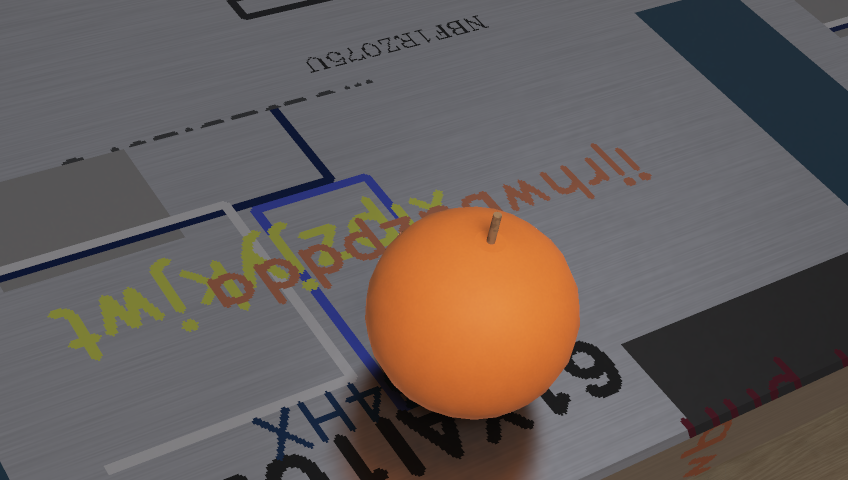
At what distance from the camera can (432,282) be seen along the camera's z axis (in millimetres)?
407

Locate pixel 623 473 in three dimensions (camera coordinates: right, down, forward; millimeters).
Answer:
(59, 69, 442)

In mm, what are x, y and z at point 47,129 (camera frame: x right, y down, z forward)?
(-128, -38, 505)

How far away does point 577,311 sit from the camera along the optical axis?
0.424m

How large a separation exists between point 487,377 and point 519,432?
0.132ft

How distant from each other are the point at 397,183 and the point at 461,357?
0.122 m

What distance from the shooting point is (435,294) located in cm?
40.5

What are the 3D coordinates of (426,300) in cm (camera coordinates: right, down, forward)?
(0.1, 1.7, 40.6)

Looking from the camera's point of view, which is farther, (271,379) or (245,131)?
(245,131)

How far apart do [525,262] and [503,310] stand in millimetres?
17

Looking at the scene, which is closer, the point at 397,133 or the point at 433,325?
the point at 433,325

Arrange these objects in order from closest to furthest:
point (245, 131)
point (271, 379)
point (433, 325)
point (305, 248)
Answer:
point (433, 325) < point (271, 379) < point (305, 248) < point (245, 131)

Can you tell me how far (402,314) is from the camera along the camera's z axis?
1.344 ft

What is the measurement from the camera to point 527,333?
406 millimetres

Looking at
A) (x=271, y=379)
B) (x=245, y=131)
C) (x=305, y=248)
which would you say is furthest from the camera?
(x=245, y=131)

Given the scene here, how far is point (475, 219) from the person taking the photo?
421mm

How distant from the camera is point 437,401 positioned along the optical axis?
41.7cm

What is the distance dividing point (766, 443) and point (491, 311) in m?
1.153

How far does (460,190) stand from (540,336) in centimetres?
11.7

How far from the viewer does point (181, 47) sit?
54.9 centimetres

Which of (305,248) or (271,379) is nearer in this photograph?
(271,379)

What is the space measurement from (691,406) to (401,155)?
0.138 metres

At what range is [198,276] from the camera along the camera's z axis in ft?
1.530
